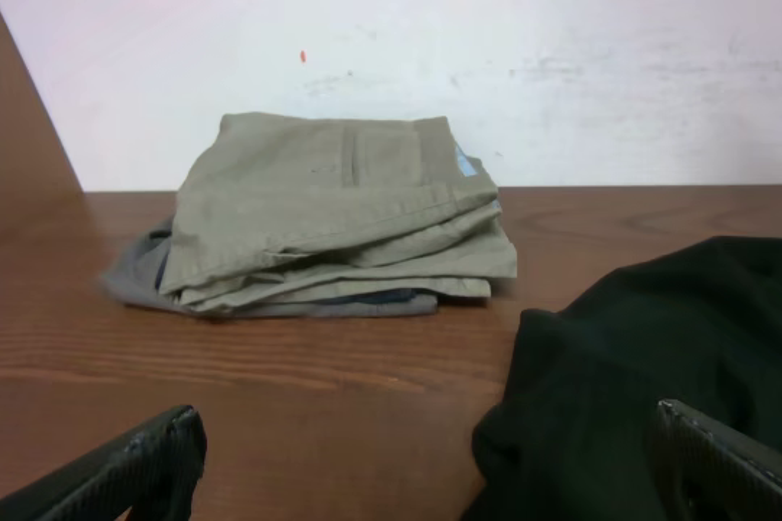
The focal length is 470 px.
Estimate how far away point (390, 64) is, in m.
0.547
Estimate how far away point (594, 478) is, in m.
0.207
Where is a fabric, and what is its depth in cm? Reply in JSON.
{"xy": [328, 201], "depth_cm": 37.8}
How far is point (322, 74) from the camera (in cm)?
55.8
